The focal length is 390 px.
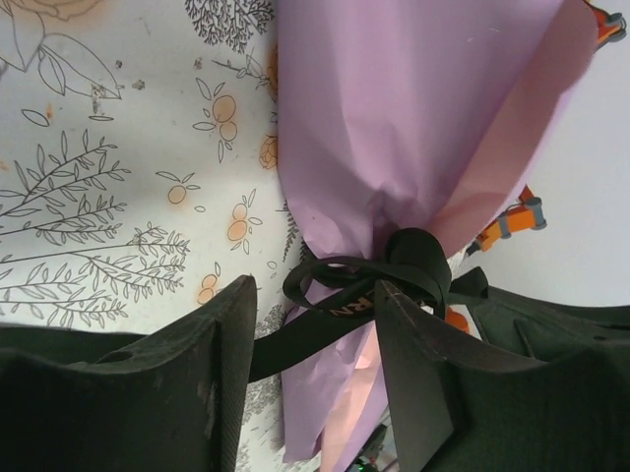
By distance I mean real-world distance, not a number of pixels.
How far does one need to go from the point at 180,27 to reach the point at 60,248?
0.295 ft

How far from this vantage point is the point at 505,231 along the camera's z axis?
66.5 centimetres

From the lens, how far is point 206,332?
3.56 inches

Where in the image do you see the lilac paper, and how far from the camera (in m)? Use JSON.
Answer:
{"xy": [413, 118], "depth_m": 0.167}

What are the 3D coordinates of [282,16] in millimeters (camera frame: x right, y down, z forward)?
(-12, -90, 157)

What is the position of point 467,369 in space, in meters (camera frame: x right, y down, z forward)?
(0.025, 0.021, 0.060)

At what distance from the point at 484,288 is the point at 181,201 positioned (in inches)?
7.29

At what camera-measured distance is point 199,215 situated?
0.175 metres

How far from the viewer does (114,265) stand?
0.494 ft

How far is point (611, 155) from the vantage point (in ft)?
1.887

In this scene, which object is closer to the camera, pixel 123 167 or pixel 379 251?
pixel 123 167

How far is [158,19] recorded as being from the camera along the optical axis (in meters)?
0.132

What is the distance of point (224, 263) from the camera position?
7.84 inches

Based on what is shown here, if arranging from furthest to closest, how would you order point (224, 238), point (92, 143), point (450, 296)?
point (450, 296) → point (224, 238) → point (92, 143)

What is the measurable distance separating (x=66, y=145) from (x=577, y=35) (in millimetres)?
172

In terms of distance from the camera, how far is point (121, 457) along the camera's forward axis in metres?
0.056

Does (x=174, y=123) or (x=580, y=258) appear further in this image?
(x=580, y=258)

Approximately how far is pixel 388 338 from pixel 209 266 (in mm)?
104
